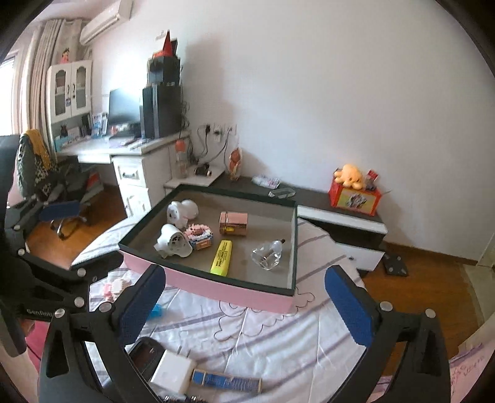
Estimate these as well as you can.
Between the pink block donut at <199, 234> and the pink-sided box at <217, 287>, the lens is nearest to the pink-sided box.
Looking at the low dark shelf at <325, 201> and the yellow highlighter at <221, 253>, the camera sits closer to the yellow highlighter.
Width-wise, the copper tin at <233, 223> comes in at 0.05 meters.
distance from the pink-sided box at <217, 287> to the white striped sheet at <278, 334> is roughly 0.11 meters
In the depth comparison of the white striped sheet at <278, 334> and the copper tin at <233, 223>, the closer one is the white striped sheet.
